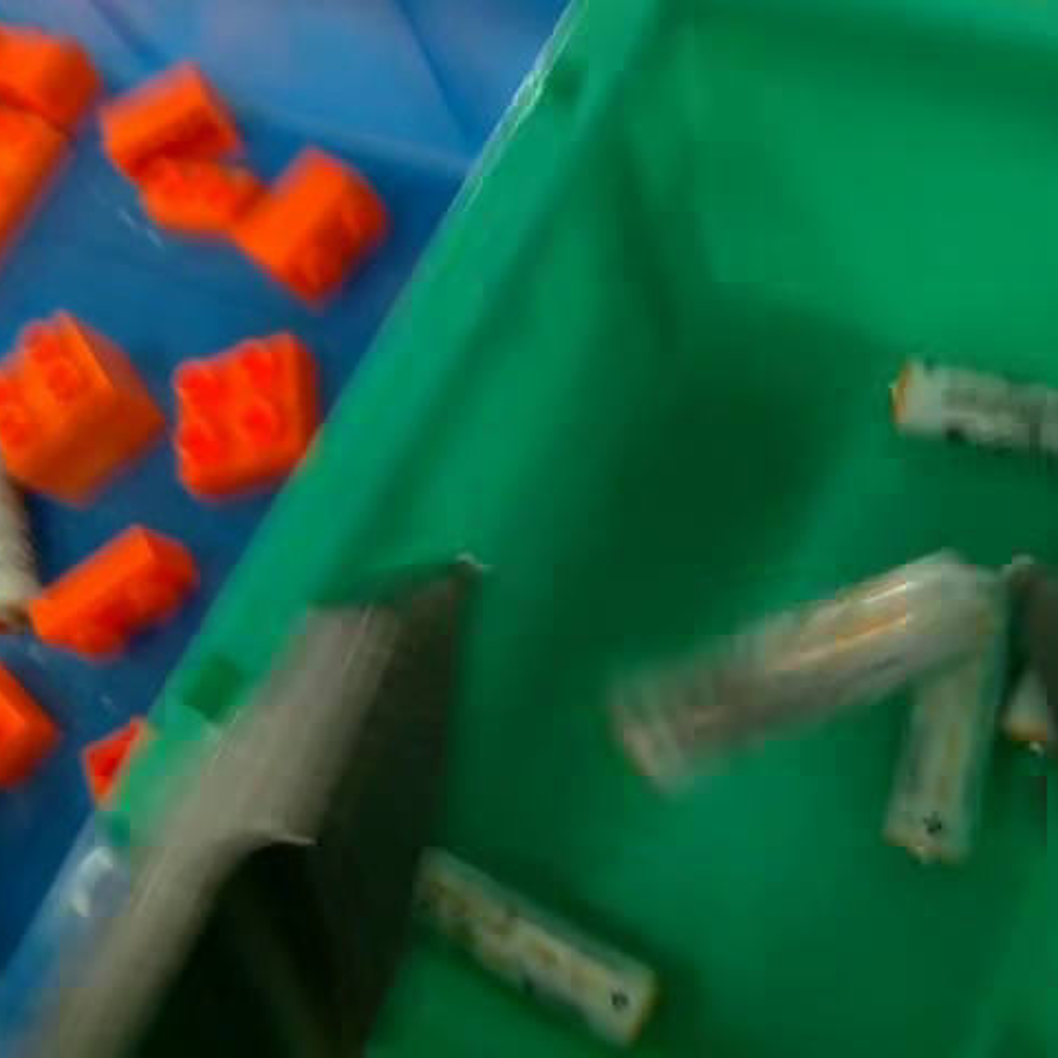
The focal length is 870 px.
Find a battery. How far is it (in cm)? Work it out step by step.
Pixel: (979, 408)
Opposite edges: (1027, 450), (1039, 385)
Size in pixels = sqrt((1039 - 1027)^2 + (450 - 385)^2) = 66 px
Physical size: about 1.4 cm
Distance from the camera = focal length * physical size / size in pixels = 870 * 1.4 / 66 = 18.5 cm
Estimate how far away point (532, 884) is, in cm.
16.9
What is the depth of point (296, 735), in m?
0.063
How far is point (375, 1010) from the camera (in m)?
0.066
